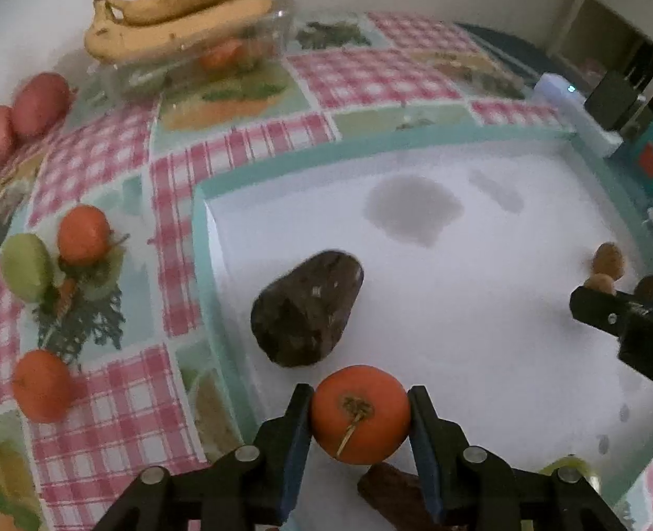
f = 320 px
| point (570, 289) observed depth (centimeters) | 16.1 |
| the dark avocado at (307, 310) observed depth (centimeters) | 11.5 |
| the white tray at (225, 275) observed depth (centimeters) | 15.7 |
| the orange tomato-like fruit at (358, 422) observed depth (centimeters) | 9.0 |
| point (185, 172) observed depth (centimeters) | 18.8 |
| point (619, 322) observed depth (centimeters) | 8.2 |
